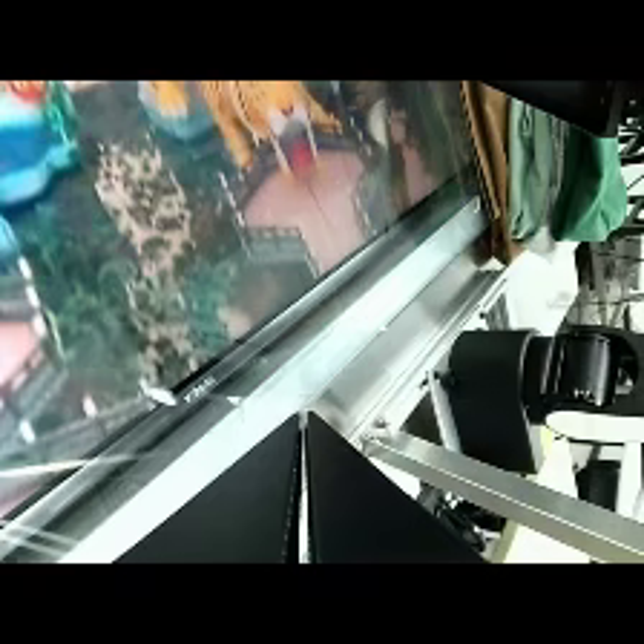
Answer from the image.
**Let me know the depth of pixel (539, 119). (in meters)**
0.764 m.

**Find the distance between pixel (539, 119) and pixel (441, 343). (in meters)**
0.292 m.

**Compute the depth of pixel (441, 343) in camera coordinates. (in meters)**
0.673 m.

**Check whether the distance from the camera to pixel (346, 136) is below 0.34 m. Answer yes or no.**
No.

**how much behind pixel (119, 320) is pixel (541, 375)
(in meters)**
0.227 m.

